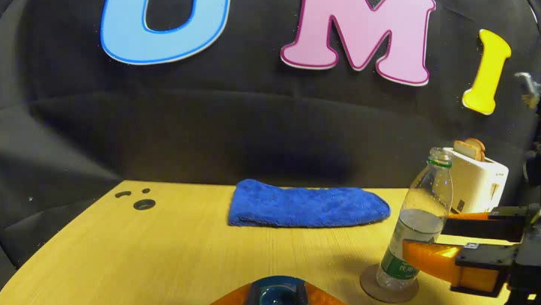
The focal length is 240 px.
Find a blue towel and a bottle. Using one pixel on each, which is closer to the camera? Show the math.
Blue towel: pixel (267, 207), depth: about 48.8 cm
Bottle: pixel (423, 214), depth: about 21.5 cm
Depths: 21.5 < 48.8
Answer: bottle
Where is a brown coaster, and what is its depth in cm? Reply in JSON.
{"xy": [393, 297], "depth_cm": 25.6}
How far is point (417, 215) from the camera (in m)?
0.22
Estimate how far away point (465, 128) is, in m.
0.51
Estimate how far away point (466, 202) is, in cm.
44.3
